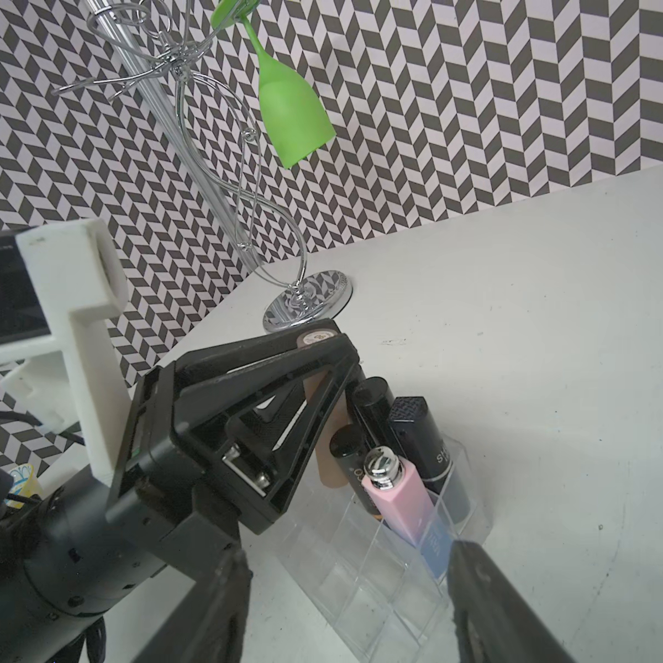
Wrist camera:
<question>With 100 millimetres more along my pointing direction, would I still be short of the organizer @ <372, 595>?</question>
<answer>nope</answer>
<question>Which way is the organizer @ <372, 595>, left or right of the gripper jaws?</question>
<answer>right</answer>
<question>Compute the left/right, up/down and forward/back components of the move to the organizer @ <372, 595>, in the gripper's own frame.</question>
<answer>25 millimetres right, 133 millimetres down and 73 millimetres forward</answer>
